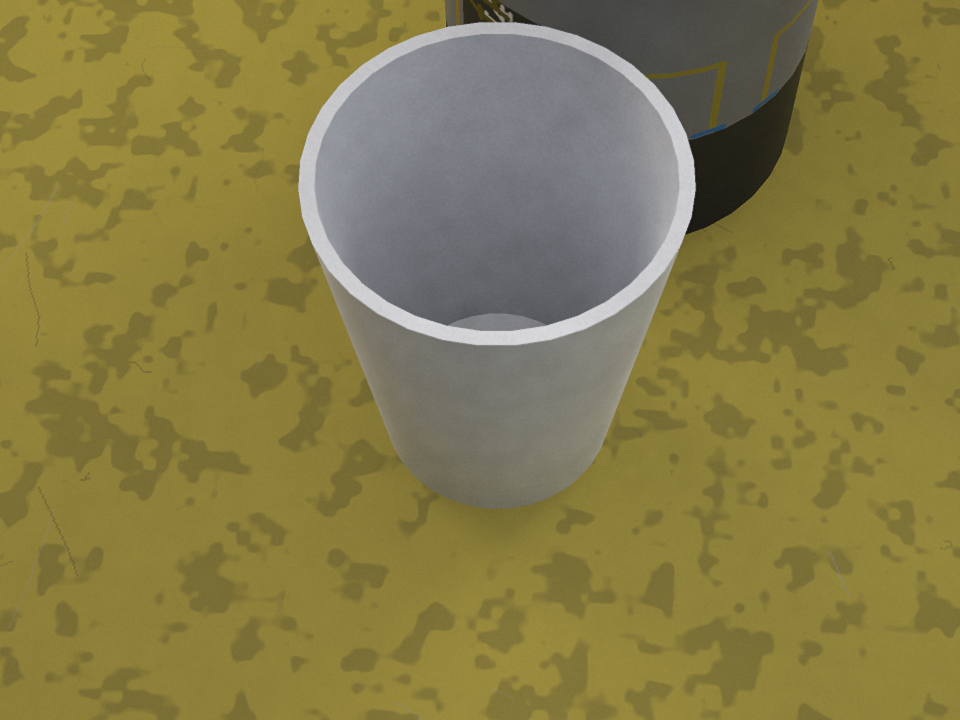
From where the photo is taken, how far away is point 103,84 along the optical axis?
46.2 centimetres

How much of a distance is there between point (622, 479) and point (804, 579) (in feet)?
0.152

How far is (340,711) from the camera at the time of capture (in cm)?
37.7

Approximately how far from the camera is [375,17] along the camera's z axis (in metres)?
0.473

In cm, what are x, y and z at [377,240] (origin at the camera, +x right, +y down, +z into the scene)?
(-2.2, -2.6, 37.7)

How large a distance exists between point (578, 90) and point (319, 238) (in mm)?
66

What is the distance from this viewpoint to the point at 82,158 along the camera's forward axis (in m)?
0.450

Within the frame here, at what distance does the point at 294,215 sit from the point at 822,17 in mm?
151

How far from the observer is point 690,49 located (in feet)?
1.224

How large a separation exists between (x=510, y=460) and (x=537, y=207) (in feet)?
0.190

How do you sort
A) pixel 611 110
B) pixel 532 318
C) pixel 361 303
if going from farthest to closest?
1. pixel 532 318
2. pixel 611 110
3. pixel 361 303

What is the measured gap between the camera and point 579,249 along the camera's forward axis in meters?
0.392

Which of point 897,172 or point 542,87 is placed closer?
point 542,87

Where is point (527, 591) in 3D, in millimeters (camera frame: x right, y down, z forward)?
(10, 51, 390)

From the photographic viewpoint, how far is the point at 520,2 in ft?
1.221

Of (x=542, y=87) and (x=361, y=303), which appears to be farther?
(x=542, y=87)

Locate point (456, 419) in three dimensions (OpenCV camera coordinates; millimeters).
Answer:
(-5, 12, 351)

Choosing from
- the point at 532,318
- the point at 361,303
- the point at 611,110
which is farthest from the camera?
the point at 532,318

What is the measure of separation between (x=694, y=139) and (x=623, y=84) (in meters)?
0.059

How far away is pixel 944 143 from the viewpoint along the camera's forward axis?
0.450 metres

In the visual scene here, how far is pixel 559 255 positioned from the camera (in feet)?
1.305

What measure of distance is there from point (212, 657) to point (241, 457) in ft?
0.159
